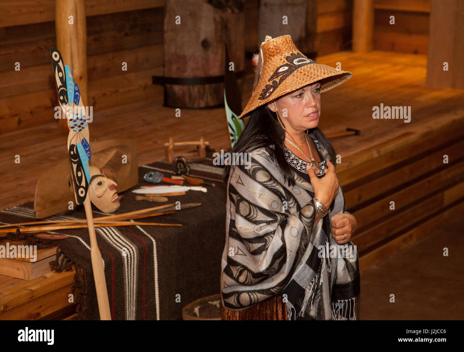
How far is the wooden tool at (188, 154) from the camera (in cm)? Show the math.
Edge pixels: (165, 149), (209, 145)
Real size across the line of sight ≈ 26.6 cm
Size in pixels = √((209 − 165)² + (149 − 145)²) = 44 px
Focal length ≈ 640 px
Depth = focal length × real size ÷ size in pixels = 640 × 26.6 ÷ 44 = 386.9 cm
